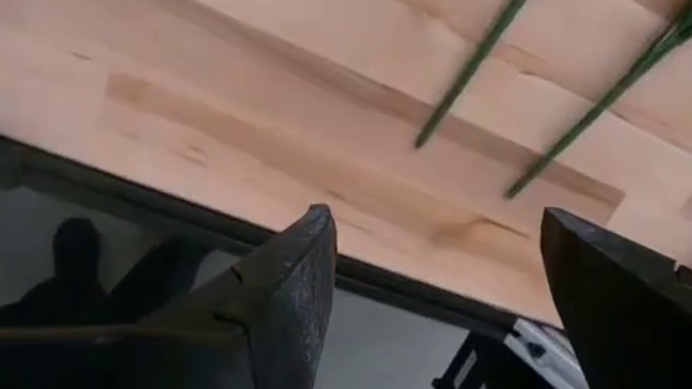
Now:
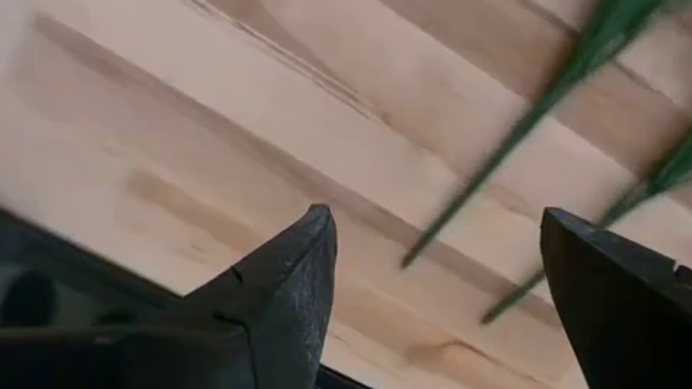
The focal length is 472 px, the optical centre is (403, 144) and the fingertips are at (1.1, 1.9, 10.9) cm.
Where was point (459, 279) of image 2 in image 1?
[478, 154]
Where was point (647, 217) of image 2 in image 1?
[678, 67]
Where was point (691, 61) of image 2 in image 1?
out of view
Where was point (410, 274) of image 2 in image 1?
[425, 155]
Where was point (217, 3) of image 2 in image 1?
out of view
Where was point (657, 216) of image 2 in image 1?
[689, 65]
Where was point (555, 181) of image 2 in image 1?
[573, 35]
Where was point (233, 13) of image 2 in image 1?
out of view
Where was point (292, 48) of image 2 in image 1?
out of view
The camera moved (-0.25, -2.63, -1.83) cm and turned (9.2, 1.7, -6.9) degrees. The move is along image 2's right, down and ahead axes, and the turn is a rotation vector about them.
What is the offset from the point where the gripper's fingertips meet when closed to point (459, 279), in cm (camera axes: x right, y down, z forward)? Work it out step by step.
In image 1: (478, 154)
Lens distortion: small
Corrected for the turn = (478, 154) rotated by (-9.2, -1.7, 6.9) degrees = (459, 239)
Shift in y = 239 − 279 = -40 px
Pixels from centre = 239 − 144 = 95 px
Depth = (focal length × move down − pixels from centre × move ahead) / shift = (472 × (-2.63) − 95 × (-1.83)) / (-40) = (-1241.36 − (-173.85)) / (-40) = -1067.51 / (-40) = 26.7 cm
Right of the camera = (x − centre x) × depth / focal length = (459 − 403) × 26.7 / 472 = 3.2 cm
Down from the camera = (y − centre y) × depth / focal length = (279 − 144) × 26.7 / 472 = 7.6 cm
From the fingertips = (right, down, depth) − fingertips = (3.2, 7.6, 26.7) − (1.1, 1.9, 10.9) = (2.1, 5.7, 15.8) cm
Between the fingers? no
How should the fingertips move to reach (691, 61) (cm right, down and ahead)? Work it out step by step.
In image 1: out of view, so can't triangulate
Depth by eye ≈ 25.3 cm
Right of the camera ≈ 15.6 cm
Down from the camera ≈ -4.5 cm
From the fingertips = (right, down, depth) − fingertips = (15.6, -4.5, 25.3) − (1.1, 1.9, 10.9) = (14.5, -6.4, 14.4) cm
Between the fingers? no
